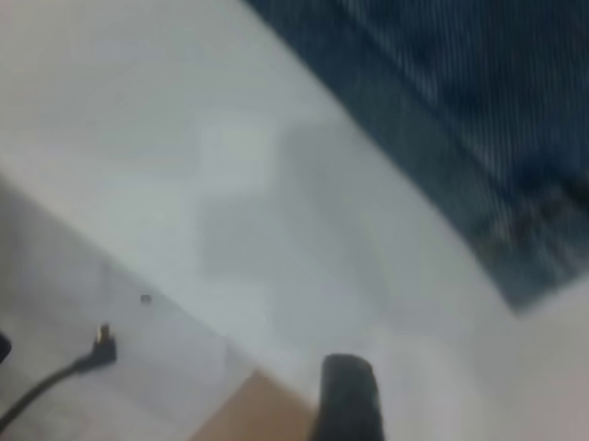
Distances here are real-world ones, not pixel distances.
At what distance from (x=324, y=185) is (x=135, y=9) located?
5.6cm

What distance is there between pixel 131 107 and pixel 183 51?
1.7cm

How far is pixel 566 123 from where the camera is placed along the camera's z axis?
16.5cm

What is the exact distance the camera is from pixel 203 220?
0.594ft

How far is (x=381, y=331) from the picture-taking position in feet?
0.63

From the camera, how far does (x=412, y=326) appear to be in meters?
0.19

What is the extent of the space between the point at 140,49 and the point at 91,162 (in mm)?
29

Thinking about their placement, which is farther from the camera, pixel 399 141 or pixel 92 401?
pixel 92 401

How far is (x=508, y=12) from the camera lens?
0.512 feet

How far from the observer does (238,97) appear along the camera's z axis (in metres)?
0.17

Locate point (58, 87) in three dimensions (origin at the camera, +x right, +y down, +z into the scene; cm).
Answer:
(-5.1, -2.9, 16.9)

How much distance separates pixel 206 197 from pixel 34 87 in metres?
0.04

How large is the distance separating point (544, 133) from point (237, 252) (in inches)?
2.85

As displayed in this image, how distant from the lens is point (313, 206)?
0.18 meters

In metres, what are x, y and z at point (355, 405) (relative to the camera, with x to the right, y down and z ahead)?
(0.008, 0.025, 0.107)

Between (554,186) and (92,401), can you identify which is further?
(92,401)

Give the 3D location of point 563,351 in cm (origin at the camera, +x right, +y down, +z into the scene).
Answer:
(6.4, 3.1, 19.4)

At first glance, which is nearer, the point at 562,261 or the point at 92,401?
the point at 562,261

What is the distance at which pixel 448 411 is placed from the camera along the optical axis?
20.2cm

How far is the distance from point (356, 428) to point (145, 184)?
0.09 meters

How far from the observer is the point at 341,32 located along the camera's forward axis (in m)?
0.16
